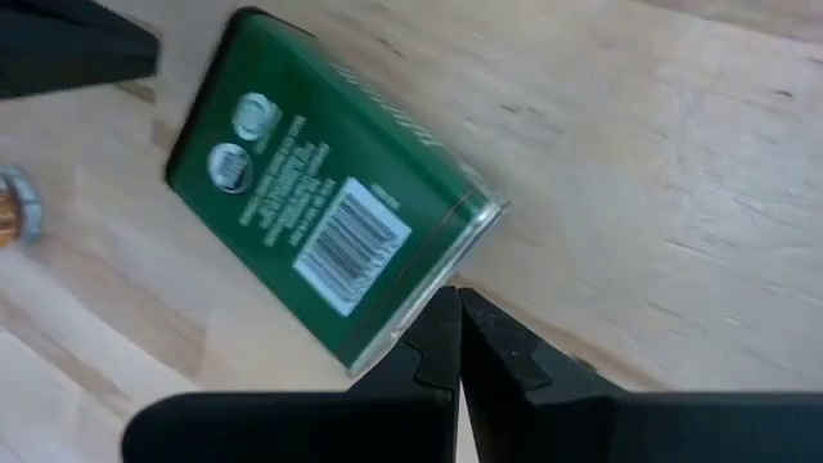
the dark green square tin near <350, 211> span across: 5.7 centimeters
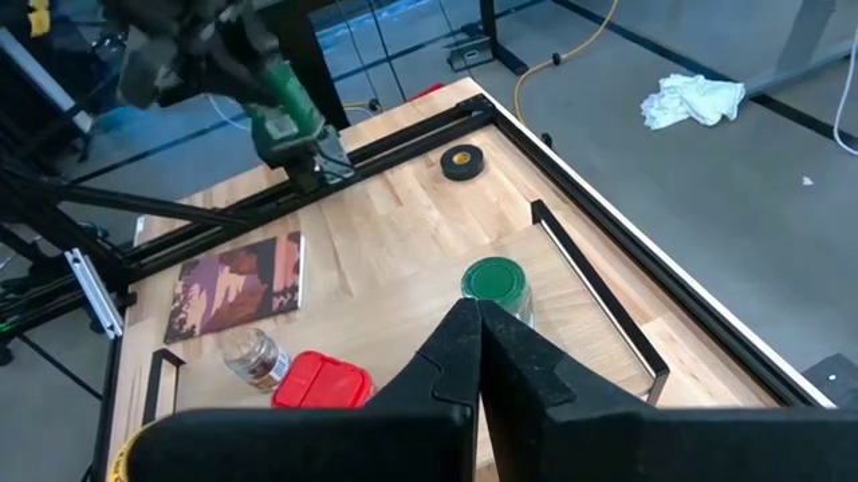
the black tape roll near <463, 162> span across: 7.4 centimeters
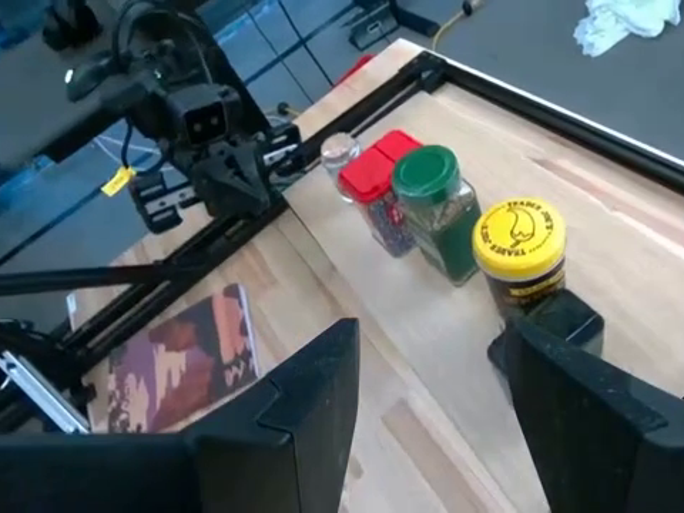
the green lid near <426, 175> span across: 4.3 centimeters
